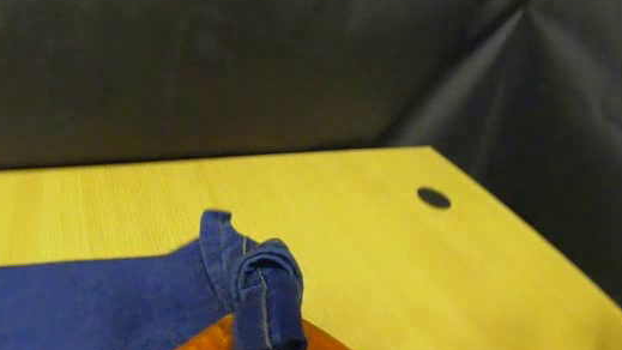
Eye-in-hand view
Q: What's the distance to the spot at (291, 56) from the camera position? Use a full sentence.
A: From the lens, the spot at (291, 56) is about 0.449 metres away.
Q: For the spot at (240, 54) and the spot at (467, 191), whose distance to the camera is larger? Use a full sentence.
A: Seen from the camera, of the spot at (240, 54) and the spot at (467, 191) the further one is the spot at (467, 191).
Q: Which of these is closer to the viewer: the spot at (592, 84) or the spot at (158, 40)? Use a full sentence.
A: In the depth comparison of the spot at (592, 84) and the spot at (158, 40), the closer one is the spot at (158, 40).
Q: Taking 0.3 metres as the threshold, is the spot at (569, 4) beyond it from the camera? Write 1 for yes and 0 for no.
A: 1
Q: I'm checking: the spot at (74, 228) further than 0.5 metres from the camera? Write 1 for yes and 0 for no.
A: 0
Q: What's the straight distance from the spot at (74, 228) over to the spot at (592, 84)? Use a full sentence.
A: The estimated distance from the spot at (592, 84) to the spot at (74, 228) is 0.953 metres.
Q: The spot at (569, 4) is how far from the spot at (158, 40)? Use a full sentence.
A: The spot at (569, 4) lies at a distance from the spot at (158, 40) of about 0.841 metres.
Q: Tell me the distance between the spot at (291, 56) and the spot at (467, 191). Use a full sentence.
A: The segment joining the spot at (291, 56) and the spot at (467, 191) has a length of 0.409 metres.
